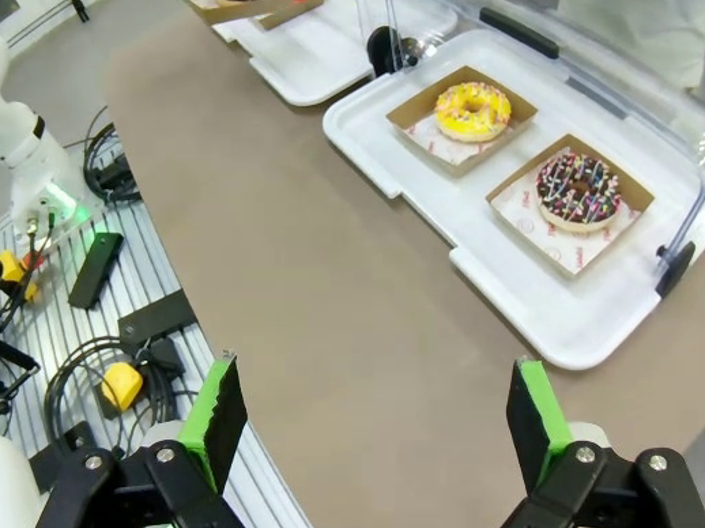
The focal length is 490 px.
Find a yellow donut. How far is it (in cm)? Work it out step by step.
Position in the image: (474, 112)
Edge pixels: (437, 112), (511, 112)
Size in the image = 511 - 437 = 74 px
Actual size ~ 9.1 cm
Distance = focal length * actual size / size in the image = 490 * 9.1 / 74 = 60.3 cm
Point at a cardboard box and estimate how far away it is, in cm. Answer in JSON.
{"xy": [413, 116], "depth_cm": 62.0}
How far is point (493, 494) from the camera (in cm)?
37.3
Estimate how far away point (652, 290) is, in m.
0.413
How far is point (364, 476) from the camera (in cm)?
40.6
